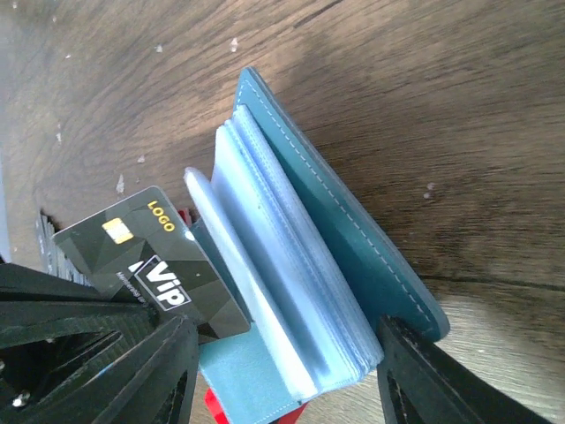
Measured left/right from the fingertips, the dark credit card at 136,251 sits 66 mm left.
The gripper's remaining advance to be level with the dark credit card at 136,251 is 57 mm.
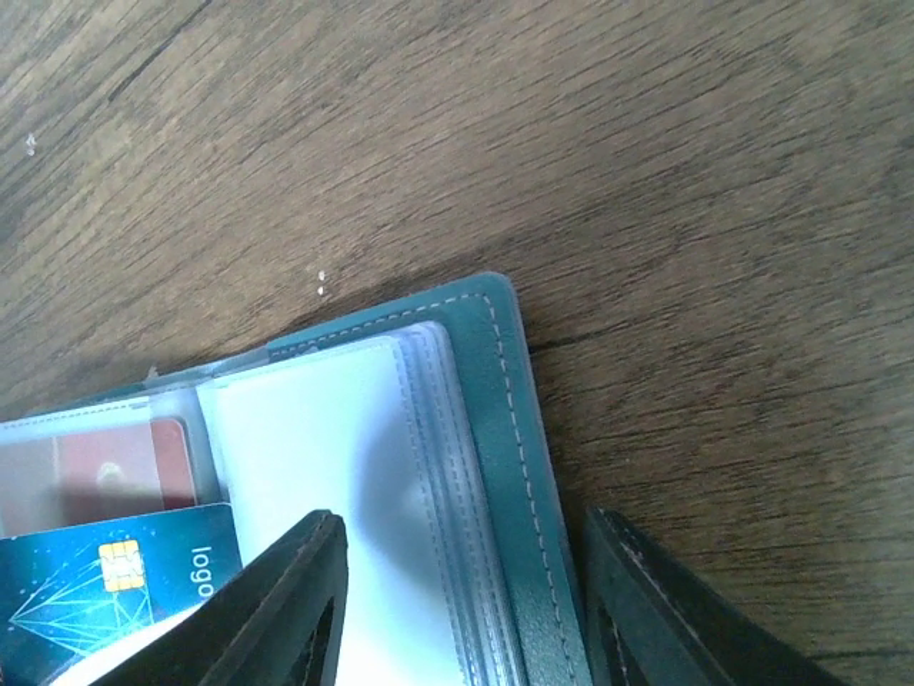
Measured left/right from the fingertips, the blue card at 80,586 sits 84 mm left.
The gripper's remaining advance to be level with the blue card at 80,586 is 14 mm.
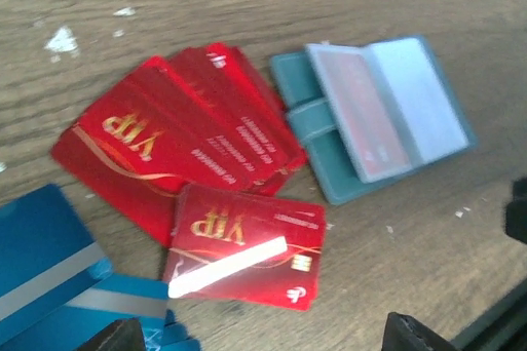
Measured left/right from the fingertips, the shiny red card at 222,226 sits 22 mm left.
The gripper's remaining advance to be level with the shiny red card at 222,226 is 114 mm.
